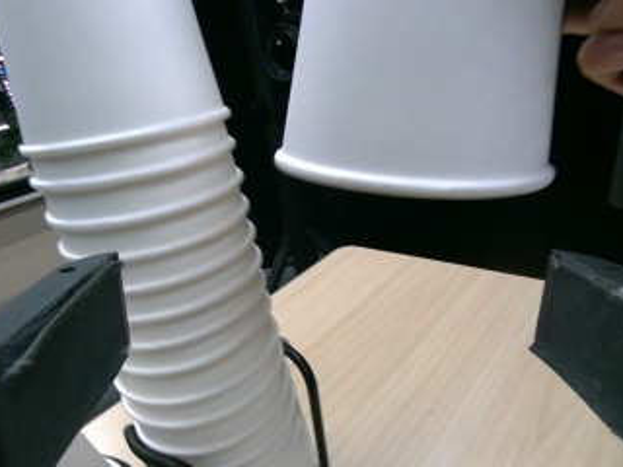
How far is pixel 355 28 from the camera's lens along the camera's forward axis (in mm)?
120

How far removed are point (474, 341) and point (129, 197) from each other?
36.7cm

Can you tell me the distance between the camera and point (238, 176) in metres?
0.185

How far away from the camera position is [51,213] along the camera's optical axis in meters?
0.163

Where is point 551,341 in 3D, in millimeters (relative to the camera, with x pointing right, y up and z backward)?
(49, -22, -88)

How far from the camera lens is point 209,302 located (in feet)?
0.567

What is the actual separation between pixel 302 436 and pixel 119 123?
0.625 feet

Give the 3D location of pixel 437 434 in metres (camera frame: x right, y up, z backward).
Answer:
(0.097, -0.156, -0.328)

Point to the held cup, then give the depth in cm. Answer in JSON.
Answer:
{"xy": [421, 92], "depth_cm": 11.9}

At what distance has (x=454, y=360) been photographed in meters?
0.397

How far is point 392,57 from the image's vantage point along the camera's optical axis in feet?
0.388

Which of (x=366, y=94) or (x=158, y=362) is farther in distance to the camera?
(x=158, y=362)

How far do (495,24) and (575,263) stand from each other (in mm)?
71

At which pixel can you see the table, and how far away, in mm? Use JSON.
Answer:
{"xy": [440, 359], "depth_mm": 402}

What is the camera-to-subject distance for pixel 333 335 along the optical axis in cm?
46.1

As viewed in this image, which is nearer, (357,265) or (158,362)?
(158,362)

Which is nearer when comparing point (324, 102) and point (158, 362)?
point (324, 102)

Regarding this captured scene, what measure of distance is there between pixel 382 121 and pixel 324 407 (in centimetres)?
30.9

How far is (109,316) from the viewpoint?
8.1cm
